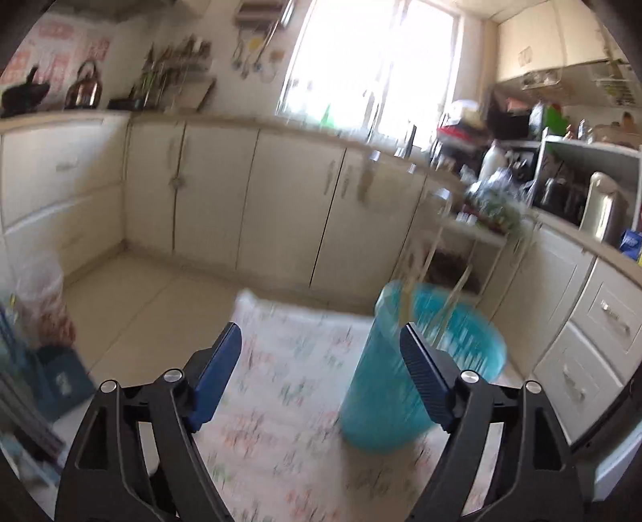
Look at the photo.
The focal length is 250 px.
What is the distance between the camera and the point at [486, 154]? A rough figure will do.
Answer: 0.97 m
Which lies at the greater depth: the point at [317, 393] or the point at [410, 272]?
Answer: the point at [410, 272]
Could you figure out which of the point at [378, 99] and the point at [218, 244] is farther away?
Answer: the point at [378, 99]
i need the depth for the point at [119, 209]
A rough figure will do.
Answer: 0.99 m
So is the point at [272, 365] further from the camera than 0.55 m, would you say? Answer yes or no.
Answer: no
